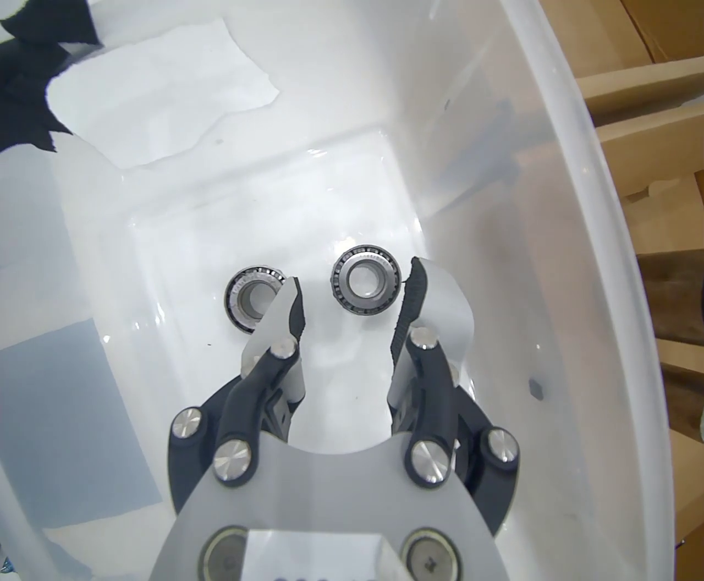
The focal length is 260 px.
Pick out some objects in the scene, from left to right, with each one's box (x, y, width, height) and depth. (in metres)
white plastic bin: [0, 0, 674, 581], 0.102 m
metal roller bearing: [224, 266, 61, 67], 0.146 m
metal roller bearing: [331, 245, 69, 70], 0.149 m

